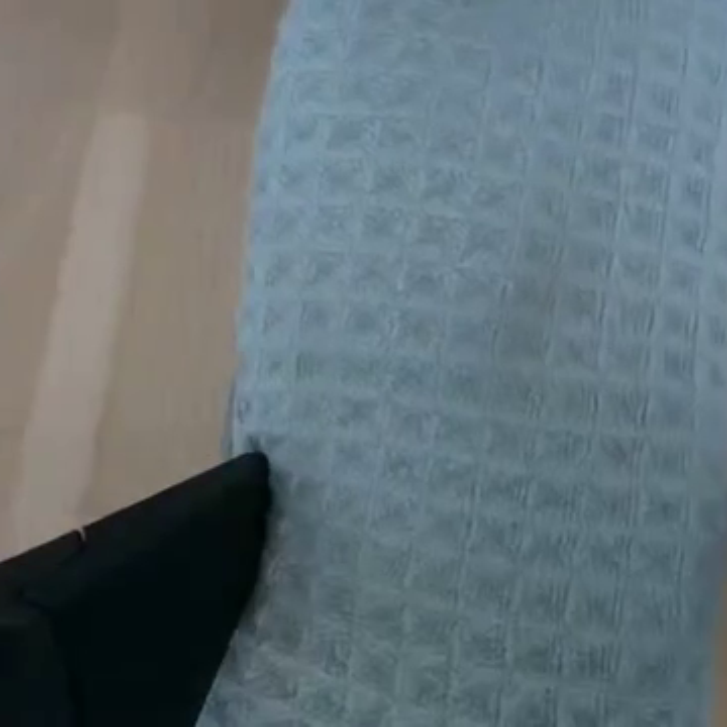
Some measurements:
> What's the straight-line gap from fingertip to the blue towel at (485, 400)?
About 1.8 cm.
